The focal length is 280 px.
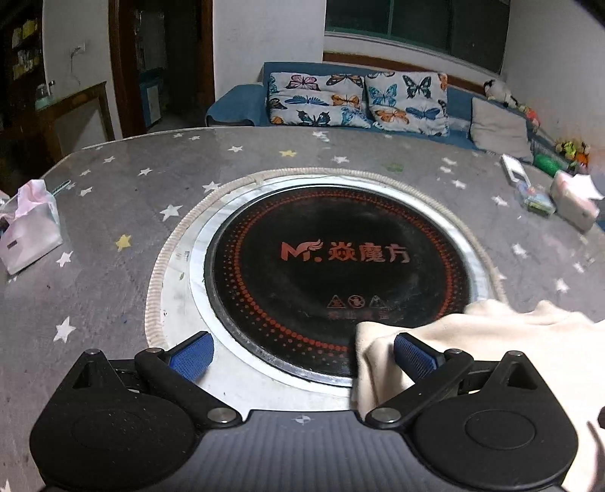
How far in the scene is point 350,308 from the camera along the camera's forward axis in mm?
197

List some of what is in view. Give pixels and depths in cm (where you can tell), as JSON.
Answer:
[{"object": "pink tissue pack", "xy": [30, 231]}, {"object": "sofa", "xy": [234, 110], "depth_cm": 112.7}, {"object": "desk", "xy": [113, 288], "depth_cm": 19.0}, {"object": "round black hob", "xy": [340, 265], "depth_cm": 22.7}]

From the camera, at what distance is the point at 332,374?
6.23 inches

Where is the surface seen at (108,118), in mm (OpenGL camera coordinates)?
(-1633, 1222, -1672)

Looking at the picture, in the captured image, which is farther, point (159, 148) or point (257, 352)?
point (159, 148)

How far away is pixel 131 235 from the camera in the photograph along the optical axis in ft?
0.783

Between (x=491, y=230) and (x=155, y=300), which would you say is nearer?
(x=155, y=300)

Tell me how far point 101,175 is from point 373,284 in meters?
0.424

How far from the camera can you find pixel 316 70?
1526 millimetres

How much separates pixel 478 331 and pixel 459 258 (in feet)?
0.357

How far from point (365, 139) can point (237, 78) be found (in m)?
1.753

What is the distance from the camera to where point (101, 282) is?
0.193 meters

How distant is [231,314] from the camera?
187mm

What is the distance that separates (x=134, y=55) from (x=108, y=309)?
2.656 m

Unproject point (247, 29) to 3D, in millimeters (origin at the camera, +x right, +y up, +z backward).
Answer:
(-391, 1621, -1393)

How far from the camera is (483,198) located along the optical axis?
33.1 cm

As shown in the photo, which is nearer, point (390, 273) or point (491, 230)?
point (390, 273)

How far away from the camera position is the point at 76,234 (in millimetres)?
236
